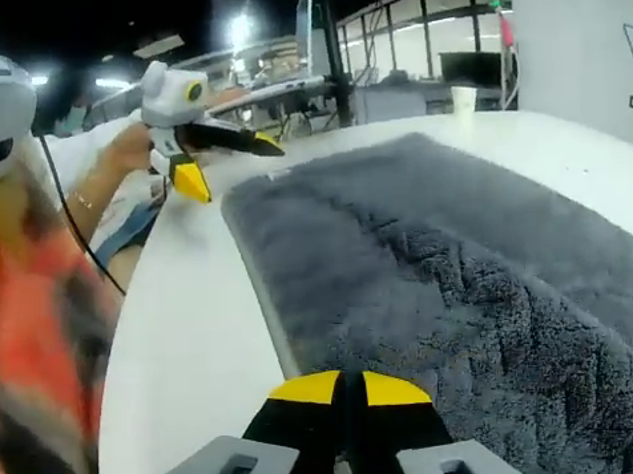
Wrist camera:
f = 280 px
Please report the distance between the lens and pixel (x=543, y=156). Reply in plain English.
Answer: The picture puts pixel (x=543, y=156) at a depth of 35.1 centimetres.
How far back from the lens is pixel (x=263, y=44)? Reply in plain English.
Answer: In camera coordinates, pixel (x=263, y=44) has a depth of 500.6 centimetres.
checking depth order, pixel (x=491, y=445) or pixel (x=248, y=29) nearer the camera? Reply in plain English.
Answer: In the depth comparison of pixel (x=491, y=445) and pixel (x=248, y=29), the closer one is pixel (x=491, y=445).
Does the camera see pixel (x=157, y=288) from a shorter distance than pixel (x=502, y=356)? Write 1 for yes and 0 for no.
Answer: 0
